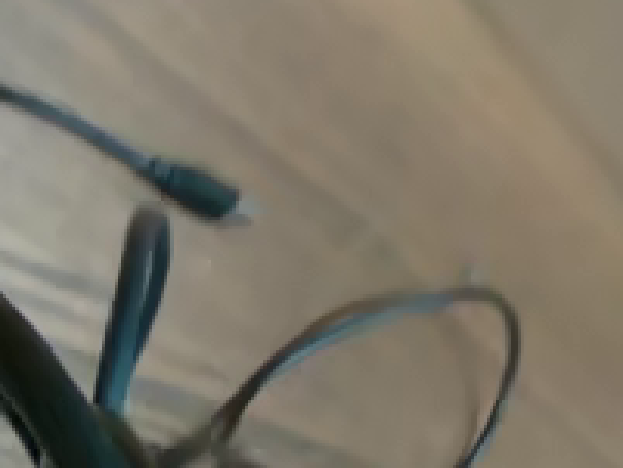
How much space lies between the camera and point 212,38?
0.416 metres

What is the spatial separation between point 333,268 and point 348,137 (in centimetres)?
6.2

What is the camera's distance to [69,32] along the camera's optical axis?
0.363m

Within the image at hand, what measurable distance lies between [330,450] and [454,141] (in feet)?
0.603

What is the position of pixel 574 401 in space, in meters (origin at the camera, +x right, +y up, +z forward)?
(0.151, -0.098, 0.591)

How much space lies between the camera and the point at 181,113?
39.7 cm

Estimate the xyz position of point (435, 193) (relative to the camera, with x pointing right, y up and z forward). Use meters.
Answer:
(0.060, 0.019, 0.515)

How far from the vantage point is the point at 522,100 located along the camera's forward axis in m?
0.588

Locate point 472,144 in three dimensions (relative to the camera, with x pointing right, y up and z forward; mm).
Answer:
(82, 45, 545)

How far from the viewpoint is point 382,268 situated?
0.475 meters

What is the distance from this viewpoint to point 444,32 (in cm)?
54.1

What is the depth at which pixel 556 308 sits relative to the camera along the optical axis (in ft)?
1.932

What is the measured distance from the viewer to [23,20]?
0.349 meters

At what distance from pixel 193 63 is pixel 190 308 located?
9.7cm

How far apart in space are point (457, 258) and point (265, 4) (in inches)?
6.47

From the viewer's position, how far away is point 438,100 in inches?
20.80
